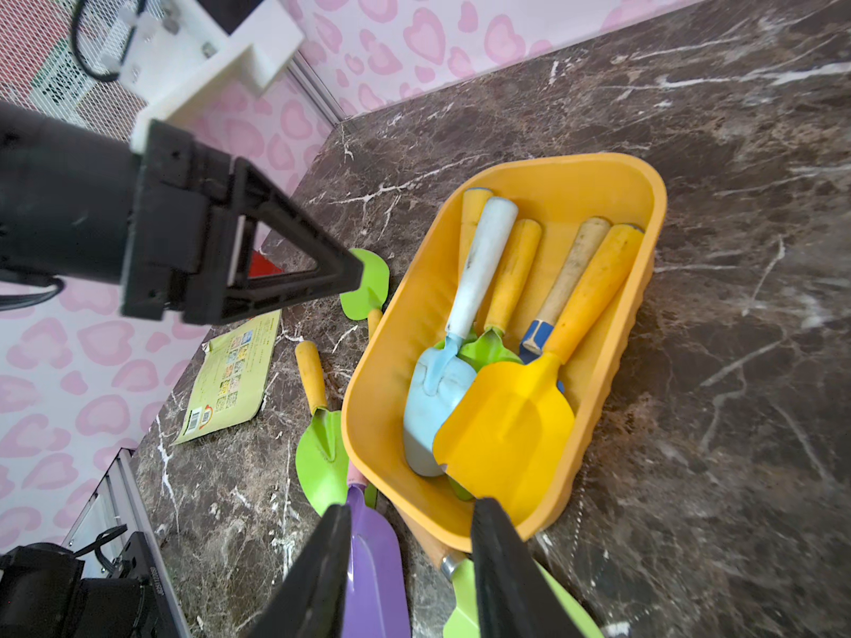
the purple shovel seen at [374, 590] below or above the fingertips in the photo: below
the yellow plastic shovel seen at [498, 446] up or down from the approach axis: down
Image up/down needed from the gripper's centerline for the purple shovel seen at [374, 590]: down
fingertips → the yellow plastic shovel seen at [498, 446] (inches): 5
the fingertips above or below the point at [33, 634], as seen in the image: above
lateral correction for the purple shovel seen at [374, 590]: left
